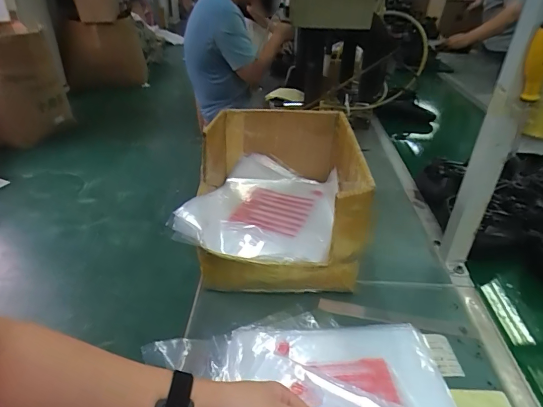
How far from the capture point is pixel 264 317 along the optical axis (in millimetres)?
677

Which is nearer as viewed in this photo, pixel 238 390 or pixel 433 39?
pixel 238 390

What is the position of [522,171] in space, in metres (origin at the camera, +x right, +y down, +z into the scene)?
(0.649, -0.084, 0.983)

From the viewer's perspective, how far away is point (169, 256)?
5.605ft

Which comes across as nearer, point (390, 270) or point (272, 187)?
point (390, 270)

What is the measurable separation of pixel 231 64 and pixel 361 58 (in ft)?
1.565

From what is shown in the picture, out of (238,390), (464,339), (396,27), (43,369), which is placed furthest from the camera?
(396,27)

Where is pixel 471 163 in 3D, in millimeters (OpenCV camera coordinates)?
(347, -69, 660)

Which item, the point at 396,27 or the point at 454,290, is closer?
the point at 454,290

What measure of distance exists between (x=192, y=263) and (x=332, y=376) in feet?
3.892

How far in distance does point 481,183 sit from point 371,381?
0.383 metres

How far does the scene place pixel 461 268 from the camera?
2.493 ft

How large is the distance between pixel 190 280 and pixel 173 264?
0.343 ft

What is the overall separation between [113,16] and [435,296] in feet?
8.614

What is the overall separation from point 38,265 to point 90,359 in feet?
5.825

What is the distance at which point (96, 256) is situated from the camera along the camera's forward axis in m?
1.805

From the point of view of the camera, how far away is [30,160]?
1.983 meters

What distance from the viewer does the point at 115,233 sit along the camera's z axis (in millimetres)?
1797

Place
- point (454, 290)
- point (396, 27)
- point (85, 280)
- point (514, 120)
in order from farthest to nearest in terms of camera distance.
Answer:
point (85, 280), point (396, 27), point (454, 290), point (514, 120)

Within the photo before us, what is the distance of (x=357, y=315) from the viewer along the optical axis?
675 mm

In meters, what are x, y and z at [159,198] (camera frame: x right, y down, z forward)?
(-0.572, -0.027, 1.939)

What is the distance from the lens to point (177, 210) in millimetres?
725

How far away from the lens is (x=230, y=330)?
645 millimetres
